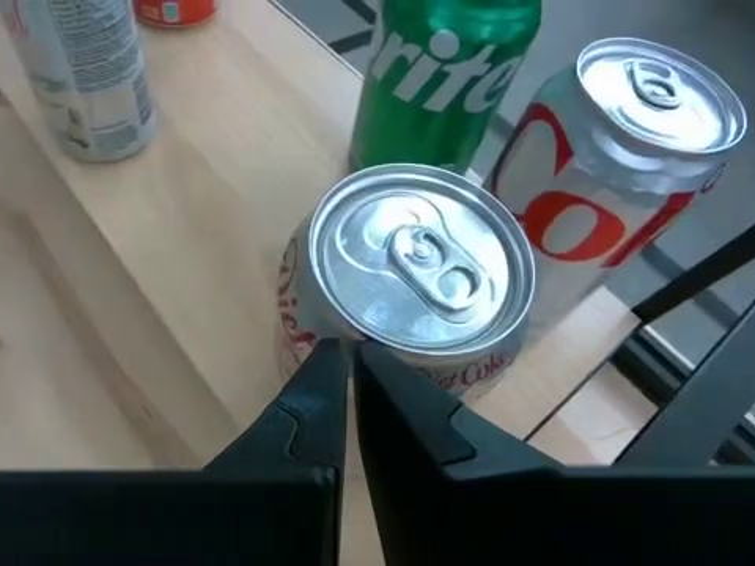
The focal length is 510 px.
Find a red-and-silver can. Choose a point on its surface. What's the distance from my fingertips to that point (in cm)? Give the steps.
Where the fingertips would meet: at (362, 366), depth ≈ 10.9 cm
Red-and-silver can: at (634, 123), depth ≈ 15.4 cm
Forward = object depth − fingertip depth = 15.4 − 10.9 = 4.5 cm
Right of the fingertips ≈ 8.7 cm
Down from the fingertips ≈ -6.6 cm
Straight-line distance = √(forward² + right² + down²) = √(4.5² + 8.7² + (-6.6)²) = 11.8 cm
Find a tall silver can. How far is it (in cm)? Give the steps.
Position in the image: (74, 36)
Opposite edges: (31, 86), (143, 59)
Span in pixels = √((143 − 31)² + (86 − 59)²) = 115 px
Physical span ≈ 5.4 cm
Depth = focal length × physical span / span in pixels = 510 × 5.4 / 115 = 23.9 cm
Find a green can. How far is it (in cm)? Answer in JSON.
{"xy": [449, 46], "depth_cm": 19.5}
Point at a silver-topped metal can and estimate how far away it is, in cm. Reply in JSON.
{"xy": [406, 268], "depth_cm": 13.1}
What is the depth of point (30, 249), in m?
0.304
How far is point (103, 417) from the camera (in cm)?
25.7
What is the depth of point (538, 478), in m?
0.038
